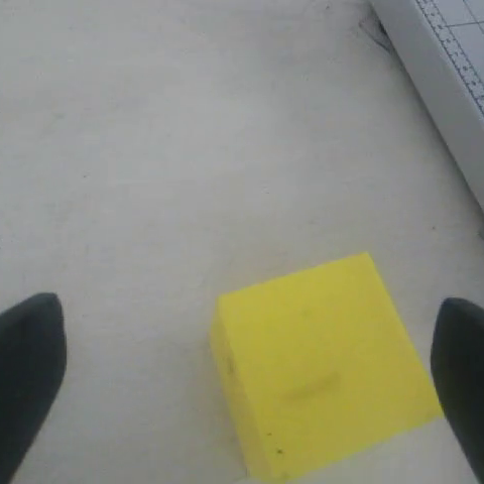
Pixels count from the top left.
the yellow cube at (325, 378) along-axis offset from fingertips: 0.03 m.
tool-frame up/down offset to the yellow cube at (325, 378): Down by 0.04 m.
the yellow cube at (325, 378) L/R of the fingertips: Right.
